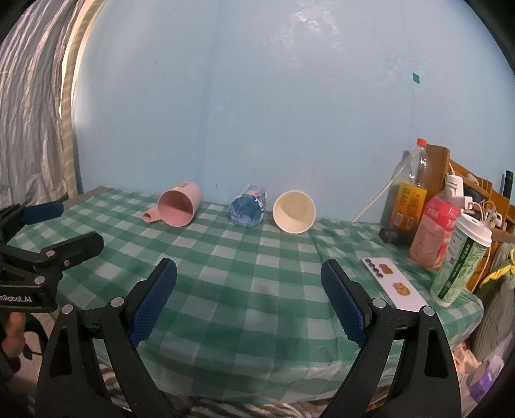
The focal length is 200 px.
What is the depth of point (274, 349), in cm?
15.3
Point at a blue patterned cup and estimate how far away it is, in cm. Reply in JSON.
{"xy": [248, 210], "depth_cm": 39.1}
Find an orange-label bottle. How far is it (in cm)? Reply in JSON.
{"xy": [410, 199], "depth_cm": 37.3}
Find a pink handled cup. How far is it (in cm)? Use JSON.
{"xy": [179, 208], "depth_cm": 39.9}
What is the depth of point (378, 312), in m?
0.061
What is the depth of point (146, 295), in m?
0.073
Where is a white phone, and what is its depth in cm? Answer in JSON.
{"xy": [394, 285], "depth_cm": 23.7}
